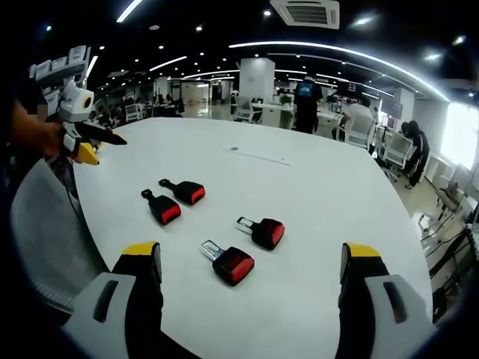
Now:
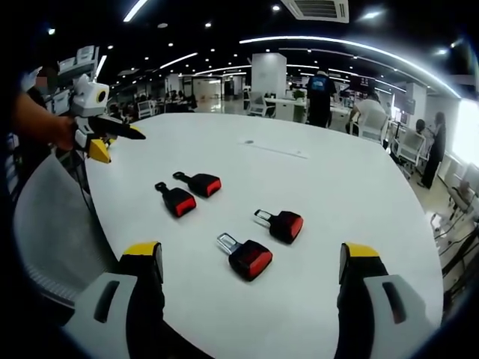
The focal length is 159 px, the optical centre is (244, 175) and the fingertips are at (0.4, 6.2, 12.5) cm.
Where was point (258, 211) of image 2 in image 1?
[241, 218]
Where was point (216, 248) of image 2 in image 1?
[200, 255]
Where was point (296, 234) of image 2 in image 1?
[277, 241]
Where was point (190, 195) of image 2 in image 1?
[175, 203]
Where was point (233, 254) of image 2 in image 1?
[217, 260]
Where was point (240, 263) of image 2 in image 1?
[224, 269]
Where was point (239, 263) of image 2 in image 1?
[222, 269]
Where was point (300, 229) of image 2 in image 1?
[281, 237]
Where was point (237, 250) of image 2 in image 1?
[220, 256]
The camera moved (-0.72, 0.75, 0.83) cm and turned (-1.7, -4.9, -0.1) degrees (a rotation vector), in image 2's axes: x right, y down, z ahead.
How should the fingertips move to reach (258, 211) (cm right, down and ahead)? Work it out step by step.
Same point in image 1: (241, 218)
Lens distortion: small
Corrected for the turn = (241, 218) rotated by (1.7, 4.9, 0.1) degrees = (255, 213)
Parallax in x = 255 - 258 = -3 px, too small to triangulate
Depth by eye ~ 30.3 cm
Right of the camera = (x - centre x) * depth / focal length = (258 - 244) * 30.3 / 159 = 2.7 cm
Down from the camera = (y - centre y) * depth / focal length = (211 - 175) * 30.3 / 159 = 6.9 cm
From the fingertips = (right, down, depth) - fingertips = (2.7, 6.9, 30.3) - (0.4, 6.2, 12.5) = (2.3, 0.7, 17.8) cm
Would the fingertips close on that exact spot? no
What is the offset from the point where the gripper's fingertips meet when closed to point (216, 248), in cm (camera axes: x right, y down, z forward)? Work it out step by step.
Same point in image 1: (200, 255)
Lens distortion: too large to triangulate
Depth by eye ~ 24.0 cm
Right of the camera ~ -4.6 cm
Down from the camera ~ 12.1 cm
From the fingertips = (right, down, depth) - fingertips = (-4.6, 12.1, 24.0) - (0.4, 6.2, 12.5) = (-5.0, 5.9, 11.5) cm
Would the fingertips close on that exact spot? no
